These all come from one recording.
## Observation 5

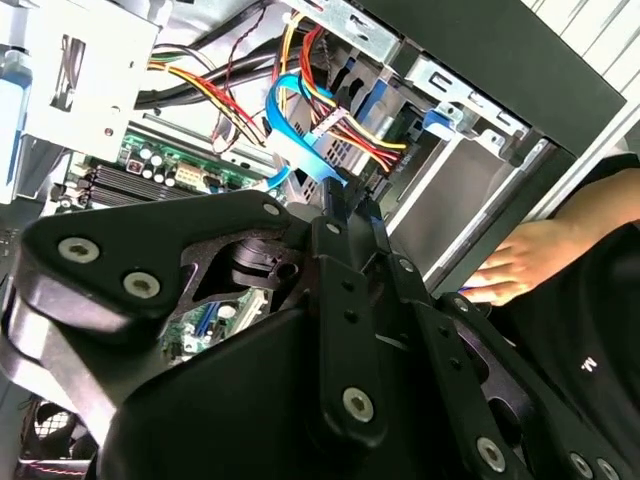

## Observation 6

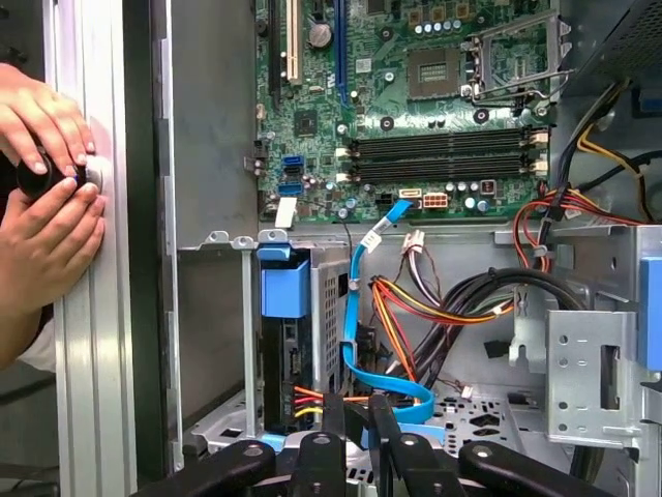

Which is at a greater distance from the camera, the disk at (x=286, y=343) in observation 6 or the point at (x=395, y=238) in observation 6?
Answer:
point at (x=395, y=238) in observation 6
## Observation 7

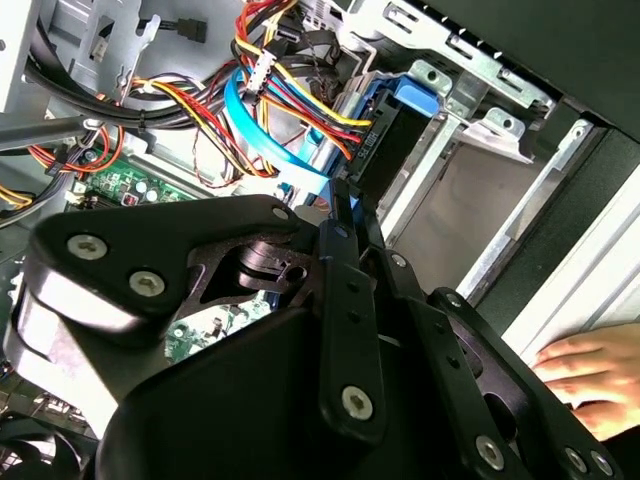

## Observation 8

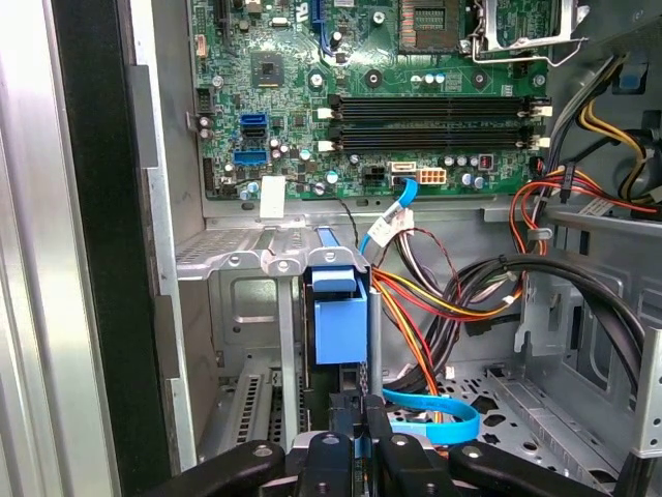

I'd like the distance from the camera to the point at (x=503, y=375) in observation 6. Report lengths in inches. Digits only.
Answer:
13.3
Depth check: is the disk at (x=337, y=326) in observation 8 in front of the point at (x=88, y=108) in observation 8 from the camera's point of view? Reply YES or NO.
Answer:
NO
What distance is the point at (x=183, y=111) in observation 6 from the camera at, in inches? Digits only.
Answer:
10.9
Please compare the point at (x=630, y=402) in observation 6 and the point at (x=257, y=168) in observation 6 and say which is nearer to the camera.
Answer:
point at (x=630, y=402) in observation 6
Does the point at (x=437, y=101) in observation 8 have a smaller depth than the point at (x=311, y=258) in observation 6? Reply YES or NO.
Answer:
NO
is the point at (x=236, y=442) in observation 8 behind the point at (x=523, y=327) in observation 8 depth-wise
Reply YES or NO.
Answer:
NO
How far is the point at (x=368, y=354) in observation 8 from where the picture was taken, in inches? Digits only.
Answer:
6.9
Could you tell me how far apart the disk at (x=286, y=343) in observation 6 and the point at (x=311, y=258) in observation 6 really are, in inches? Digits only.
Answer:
1.9
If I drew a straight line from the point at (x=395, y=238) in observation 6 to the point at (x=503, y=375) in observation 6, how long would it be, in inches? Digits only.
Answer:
5.7
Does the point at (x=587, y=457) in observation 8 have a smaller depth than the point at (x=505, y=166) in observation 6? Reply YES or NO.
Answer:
YES
